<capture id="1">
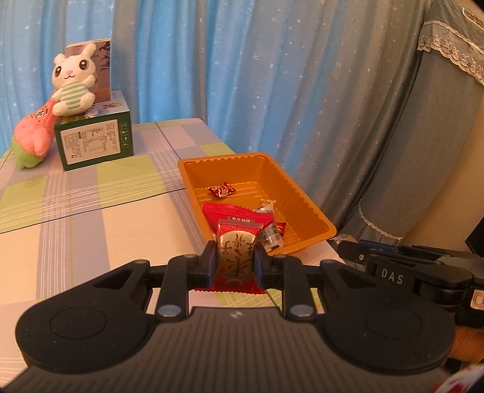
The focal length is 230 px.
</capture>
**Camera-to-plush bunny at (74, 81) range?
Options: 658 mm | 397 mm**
397 mm

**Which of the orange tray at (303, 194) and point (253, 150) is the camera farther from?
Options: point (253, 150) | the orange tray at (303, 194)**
point (253, 150)

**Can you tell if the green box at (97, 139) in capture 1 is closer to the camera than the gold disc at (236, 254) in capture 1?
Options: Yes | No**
No

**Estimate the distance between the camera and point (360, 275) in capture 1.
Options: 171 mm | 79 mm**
79 mm

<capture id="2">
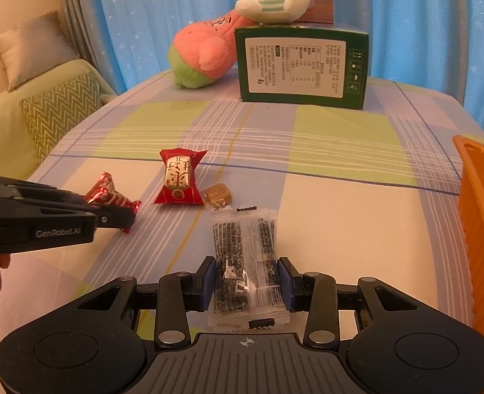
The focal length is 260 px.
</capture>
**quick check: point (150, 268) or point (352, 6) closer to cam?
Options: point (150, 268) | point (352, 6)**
point (150, 268)

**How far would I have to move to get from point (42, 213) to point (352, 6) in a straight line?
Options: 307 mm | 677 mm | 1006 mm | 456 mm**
677 mm

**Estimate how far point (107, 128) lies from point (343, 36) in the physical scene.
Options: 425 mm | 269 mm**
425 mm

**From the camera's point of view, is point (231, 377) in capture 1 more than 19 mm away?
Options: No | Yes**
Yes

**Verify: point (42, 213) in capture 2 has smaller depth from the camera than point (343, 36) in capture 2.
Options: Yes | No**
Yes

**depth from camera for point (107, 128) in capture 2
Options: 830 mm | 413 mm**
413 mm

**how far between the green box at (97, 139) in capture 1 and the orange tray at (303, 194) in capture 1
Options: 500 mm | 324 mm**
500 mm

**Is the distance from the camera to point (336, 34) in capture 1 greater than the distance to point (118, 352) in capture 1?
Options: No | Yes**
Yes

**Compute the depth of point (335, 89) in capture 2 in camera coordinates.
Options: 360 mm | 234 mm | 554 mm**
360 mm

